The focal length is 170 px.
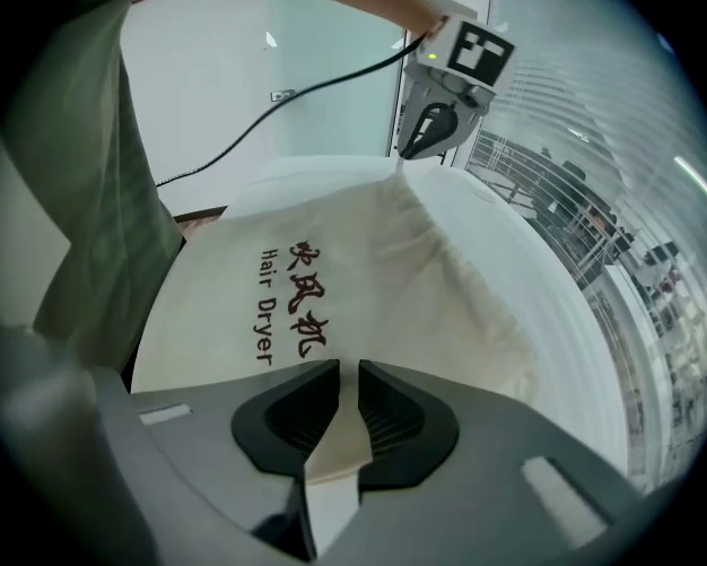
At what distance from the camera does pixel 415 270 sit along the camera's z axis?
0.574ft

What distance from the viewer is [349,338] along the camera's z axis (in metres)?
0.130

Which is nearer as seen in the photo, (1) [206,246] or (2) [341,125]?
(1) [206,246]

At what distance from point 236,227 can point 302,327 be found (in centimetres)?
17.3

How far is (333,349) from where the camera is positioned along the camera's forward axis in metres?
0.124

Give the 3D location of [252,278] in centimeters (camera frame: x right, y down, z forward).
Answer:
(-10.0, -0.4, 15.5)

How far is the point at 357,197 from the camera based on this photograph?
24.7 centimetres

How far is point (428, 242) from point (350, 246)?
97 mm

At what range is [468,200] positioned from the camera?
296 millimetres

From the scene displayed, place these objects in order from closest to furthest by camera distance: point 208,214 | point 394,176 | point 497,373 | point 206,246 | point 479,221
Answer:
1. point 497,373
2. point 206,246
3. point 479,221
4. point 394,176
5. point 208,214

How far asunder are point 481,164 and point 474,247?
45.3cm

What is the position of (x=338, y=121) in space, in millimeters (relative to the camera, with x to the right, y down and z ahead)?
(-112, -1200, 973)

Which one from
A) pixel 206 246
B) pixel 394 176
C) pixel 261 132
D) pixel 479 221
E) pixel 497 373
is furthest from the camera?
pixel 261 132

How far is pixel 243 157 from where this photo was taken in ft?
3.482

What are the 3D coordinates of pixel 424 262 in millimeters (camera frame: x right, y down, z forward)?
(79, -23, 182)

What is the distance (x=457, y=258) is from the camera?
0.184 metres

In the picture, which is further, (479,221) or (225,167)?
(225,167)

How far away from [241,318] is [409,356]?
0.144 metres

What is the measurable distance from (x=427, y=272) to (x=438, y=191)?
0.236 meters

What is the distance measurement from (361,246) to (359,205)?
0.088m

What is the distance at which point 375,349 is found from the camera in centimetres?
12.7

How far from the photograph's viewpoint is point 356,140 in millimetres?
1102
